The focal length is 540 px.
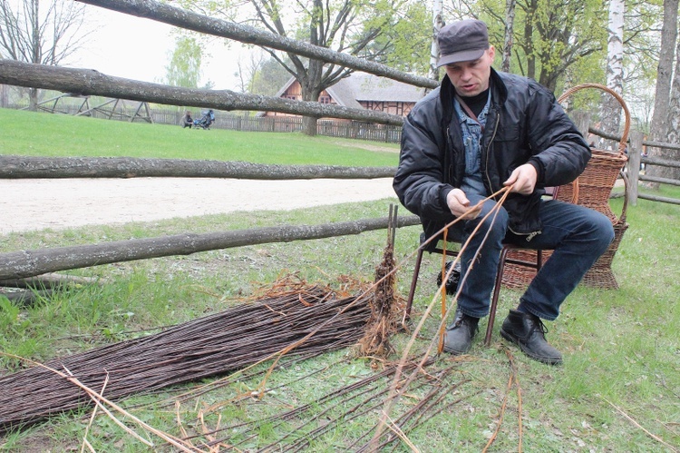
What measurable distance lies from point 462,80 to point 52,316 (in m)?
2.27

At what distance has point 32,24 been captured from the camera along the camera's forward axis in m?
34.4

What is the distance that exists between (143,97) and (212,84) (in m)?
71.8

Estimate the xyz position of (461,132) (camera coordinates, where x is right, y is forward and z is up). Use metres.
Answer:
(0.62, 2.73, 0.48)

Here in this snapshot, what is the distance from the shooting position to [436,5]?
1409cm

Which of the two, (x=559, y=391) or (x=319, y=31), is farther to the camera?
(x=319, y=31)

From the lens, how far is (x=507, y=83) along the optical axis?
9.10 feet

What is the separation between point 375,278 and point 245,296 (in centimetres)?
101

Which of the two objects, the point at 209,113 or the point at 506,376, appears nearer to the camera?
the point at 506,376

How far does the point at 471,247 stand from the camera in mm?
2633

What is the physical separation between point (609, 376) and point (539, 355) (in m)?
0.32

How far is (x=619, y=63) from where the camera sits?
12008mm

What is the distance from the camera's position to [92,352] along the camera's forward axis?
90.5 inches

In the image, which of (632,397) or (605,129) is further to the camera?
(605,129)

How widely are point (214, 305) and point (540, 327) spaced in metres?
1.78

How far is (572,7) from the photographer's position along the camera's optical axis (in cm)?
2297

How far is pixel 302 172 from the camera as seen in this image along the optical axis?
3.86m

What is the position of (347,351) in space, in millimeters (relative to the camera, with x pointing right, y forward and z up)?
(37, 2607, -605)

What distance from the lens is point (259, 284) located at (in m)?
3.41

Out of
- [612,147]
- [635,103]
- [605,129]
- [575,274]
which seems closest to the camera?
[575,274]

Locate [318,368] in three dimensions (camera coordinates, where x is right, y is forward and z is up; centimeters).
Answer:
(-10, 244, -64)

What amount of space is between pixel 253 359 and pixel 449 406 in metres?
0.87

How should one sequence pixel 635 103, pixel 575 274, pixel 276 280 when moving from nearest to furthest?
1. pixel 575 274
2. pixel 276 280
3. pixel 635 103
